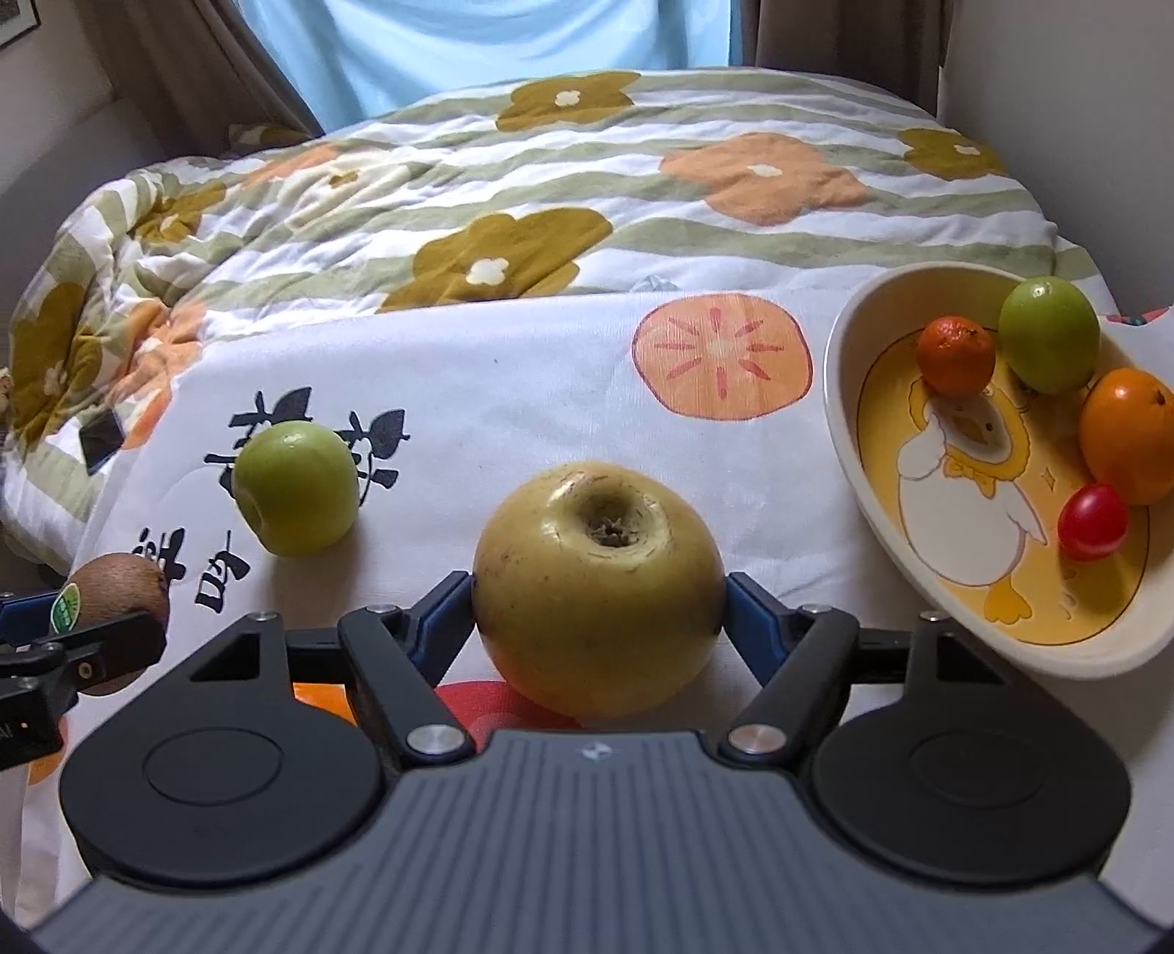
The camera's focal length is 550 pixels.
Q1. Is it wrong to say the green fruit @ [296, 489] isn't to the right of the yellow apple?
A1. no

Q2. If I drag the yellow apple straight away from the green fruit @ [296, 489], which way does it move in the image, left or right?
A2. right

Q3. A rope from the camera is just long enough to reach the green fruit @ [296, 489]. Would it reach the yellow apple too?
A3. yes

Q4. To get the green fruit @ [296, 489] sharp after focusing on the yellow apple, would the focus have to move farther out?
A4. yes

